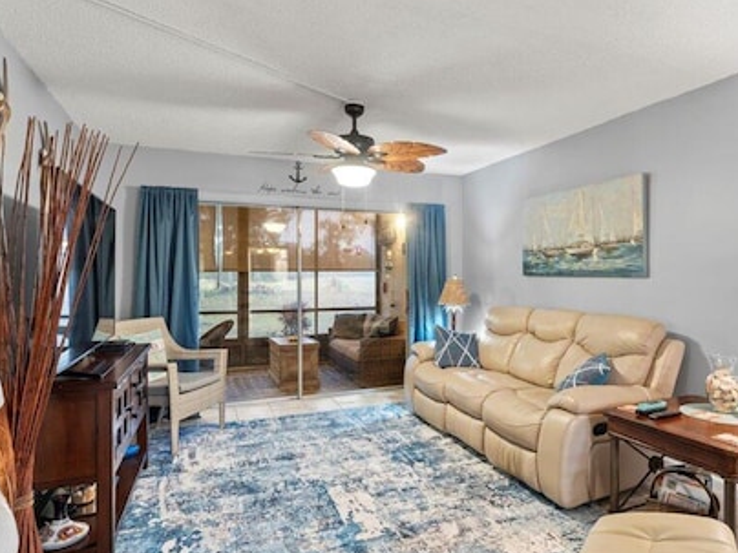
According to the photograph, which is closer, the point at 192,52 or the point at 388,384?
the point at 192,52

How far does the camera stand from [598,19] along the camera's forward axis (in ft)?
7.07

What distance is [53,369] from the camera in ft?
6.24

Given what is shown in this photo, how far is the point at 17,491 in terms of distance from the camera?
180 centimetres

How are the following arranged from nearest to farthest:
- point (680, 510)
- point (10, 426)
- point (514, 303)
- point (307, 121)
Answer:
point (10, 426), point (680, 510), point (307, 121), point (514, 303)

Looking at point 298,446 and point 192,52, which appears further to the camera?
point 298,446

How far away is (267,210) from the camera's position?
5.53 metres

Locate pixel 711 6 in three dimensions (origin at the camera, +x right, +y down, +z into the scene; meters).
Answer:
(1.46, -1.15, 1.98)

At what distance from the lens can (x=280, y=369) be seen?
18.4ft

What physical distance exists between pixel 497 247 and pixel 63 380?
3923 millimetres

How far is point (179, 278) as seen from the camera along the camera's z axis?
508 cm

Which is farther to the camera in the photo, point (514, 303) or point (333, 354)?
point (333, 354)

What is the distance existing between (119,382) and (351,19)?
199 centimetres

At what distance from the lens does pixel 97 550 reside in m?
2.42

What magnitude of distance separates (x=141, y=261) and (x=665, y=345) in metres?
4.44

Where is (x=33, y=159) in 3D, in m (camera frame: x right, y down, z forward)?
(-1.88, -0.67, 3.22)

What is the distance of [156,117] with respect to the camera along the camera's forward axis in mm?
4023

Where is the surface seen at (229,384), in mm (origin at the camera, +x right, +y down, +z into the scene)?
(-1456, 1165, 5743)

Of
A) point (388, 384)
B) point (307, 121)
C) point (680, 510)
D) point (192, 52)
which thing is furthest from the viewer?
point (388, 384)

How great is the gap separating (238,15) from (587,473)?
2887 mm

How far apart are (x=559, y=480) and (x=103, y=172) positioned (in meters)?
4.50

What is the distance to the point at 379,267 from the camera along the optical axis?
6.00 metres

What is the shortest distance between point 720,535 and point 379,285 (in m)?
4.63
